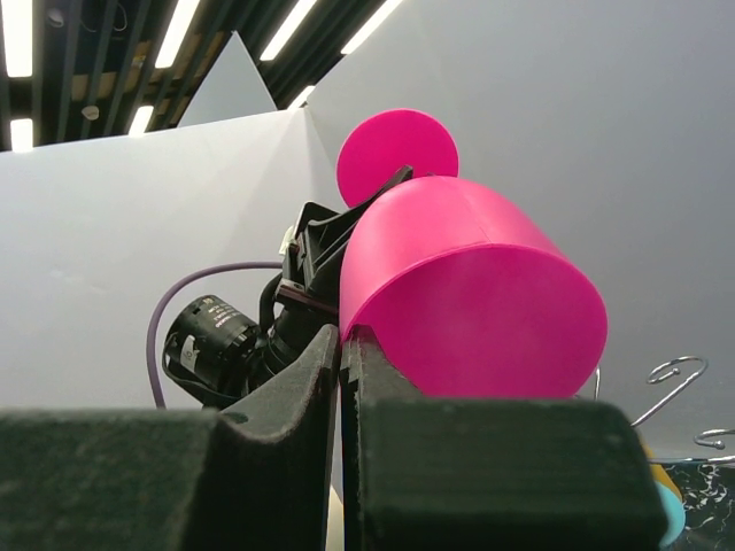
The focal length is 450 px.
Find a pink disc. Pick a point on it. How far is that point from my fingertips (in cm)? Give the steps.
Where the fingertips would meet: pixel (343, 330), depth ≈ 14.9 cm
Pink disc: pixel (396, 138), depth ≈ 25.9 cm
Forward = object depth − fingertip depth = 25.9 − 14.9 = 11.0 cm
Right of the fingertips ≈ 2.4 cm
Down from the fingertips ≈ -9.8 cm
Distance = √(forward² + right² + down²) = √(11.0² + 2.4² + (-9.8)²) = 14.9 cm
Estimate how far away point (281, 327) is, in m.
0.30
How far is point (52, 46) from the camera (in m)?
2.24
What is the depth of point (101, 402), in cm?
78.4
